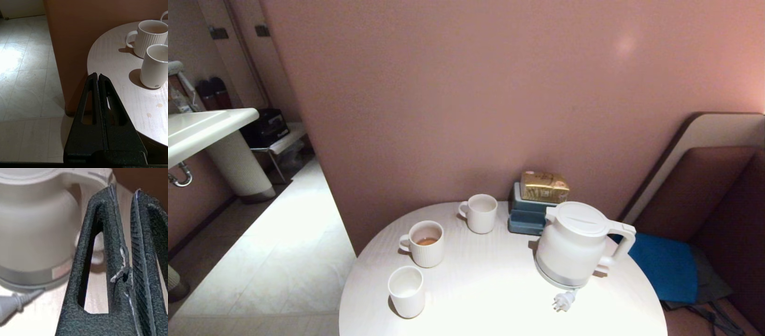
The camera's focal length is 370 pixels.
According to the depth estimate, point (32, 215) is 41.6 cm from the camera.
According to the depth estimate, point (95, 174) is 40.7 cm from the camera.
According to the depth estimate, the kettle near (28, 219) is 41.9 cm from the camera.
